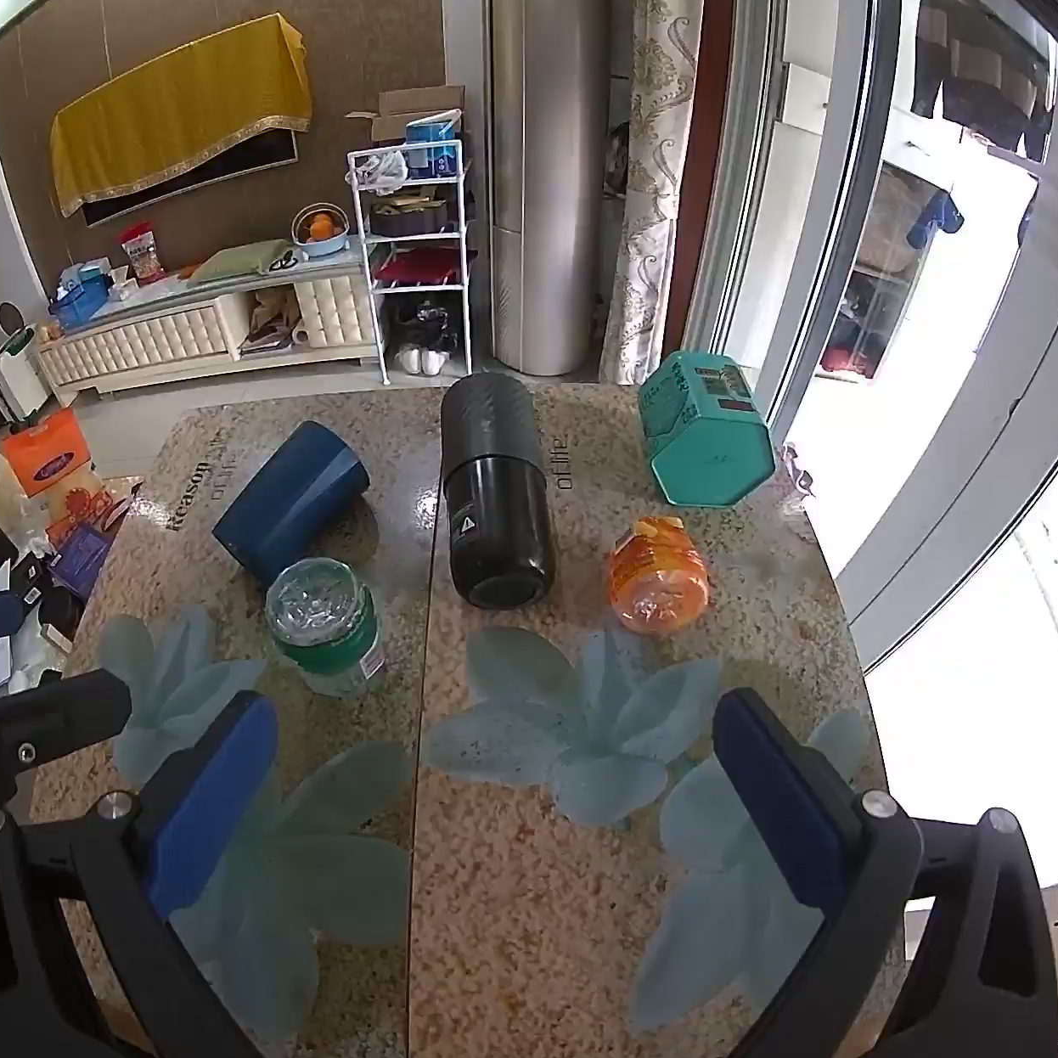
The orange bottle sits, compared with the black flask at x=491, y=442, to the right in the photo.
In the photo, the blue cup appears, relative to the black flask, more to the left.
